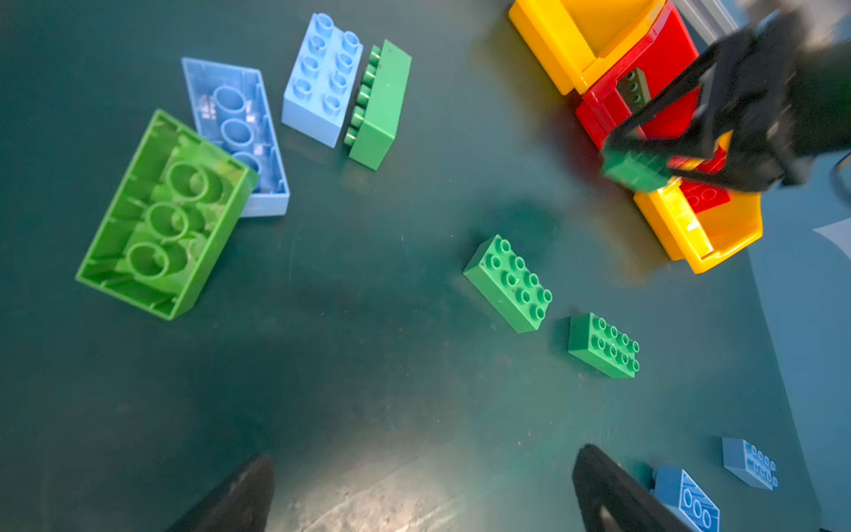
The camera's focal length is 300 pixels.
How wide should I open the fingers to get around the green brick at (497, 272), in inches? 1.4 in
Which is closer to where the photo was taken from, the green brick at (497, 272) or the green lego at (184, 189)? the green lego
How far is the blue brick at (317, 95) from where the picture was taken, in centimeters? 16.6 cm
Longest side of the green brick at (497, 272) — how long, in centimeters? 6.7 cm
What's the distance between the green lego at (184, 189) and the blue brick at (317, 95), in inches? 3.6 in
